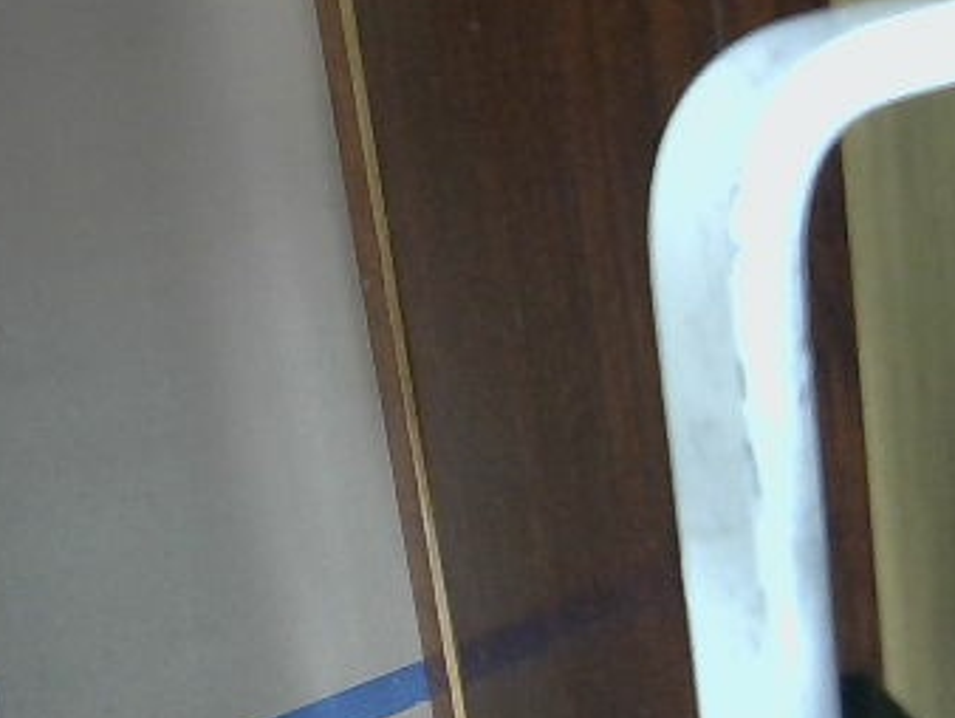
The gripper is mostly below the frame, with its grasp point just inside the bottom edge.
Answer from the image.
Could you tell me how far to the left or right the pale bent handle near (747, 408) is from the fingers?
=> Right 1.1in
